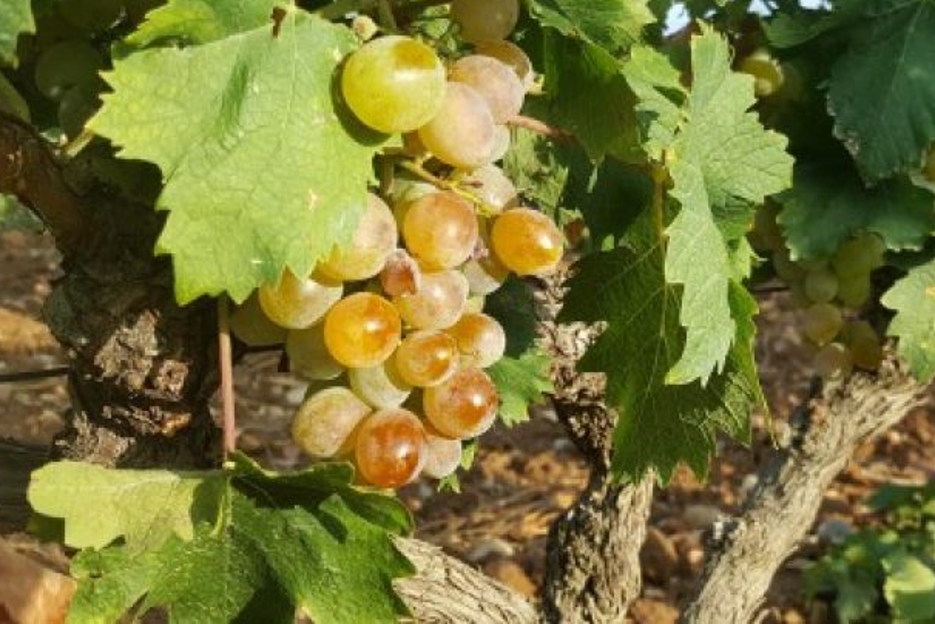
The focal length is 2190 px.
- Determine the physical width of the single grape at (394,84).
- 2.1 cm
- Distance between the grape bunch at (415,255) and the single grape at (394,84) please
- 5.3 cm
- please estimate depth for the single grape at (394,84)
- 47.2 cm
